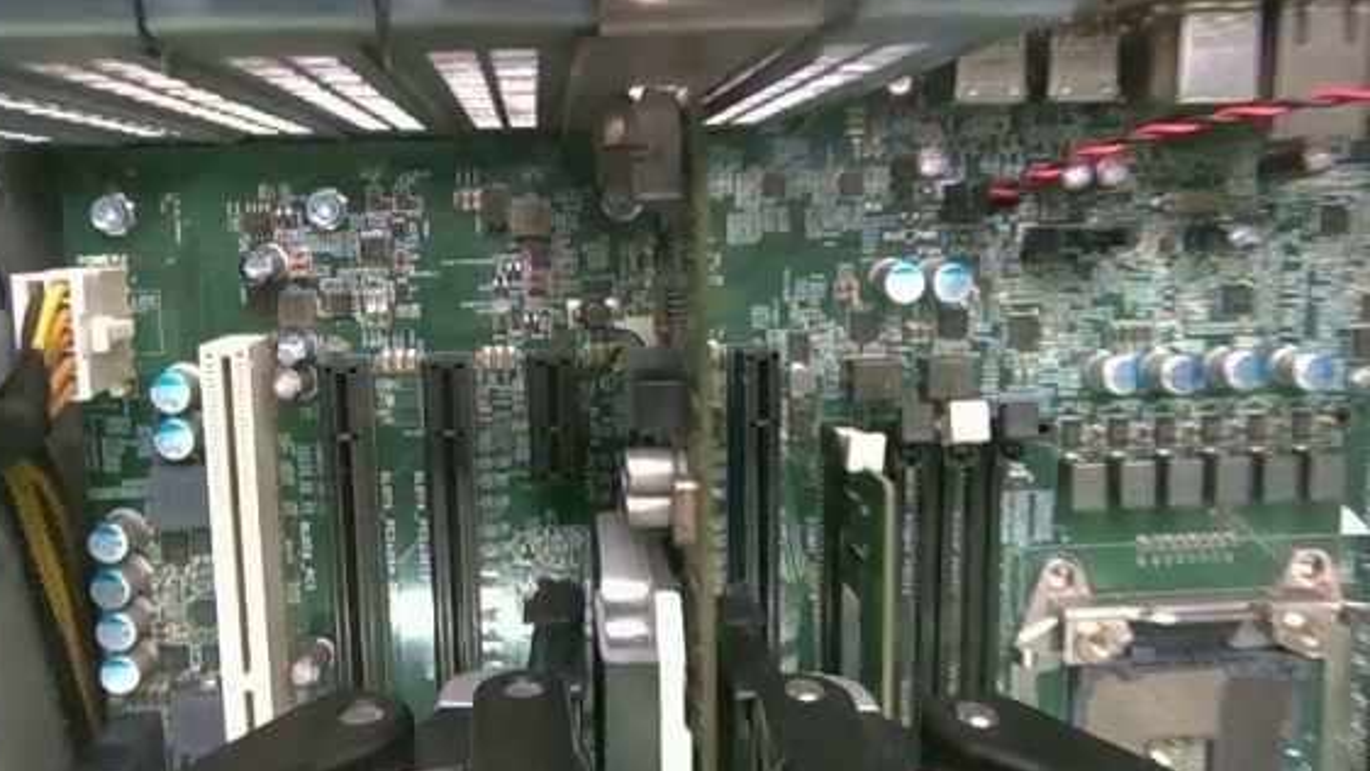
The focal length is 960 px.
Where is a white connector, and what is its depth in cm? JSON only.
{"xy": [98, 286], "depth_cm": 17.7}
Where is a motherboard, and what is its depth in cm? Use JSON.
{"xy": [1037, 450], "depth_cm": 20.4}
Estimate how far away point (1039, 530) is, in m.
0.205
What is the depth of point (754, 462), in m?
0.197
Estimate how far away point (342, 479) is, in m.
0.195
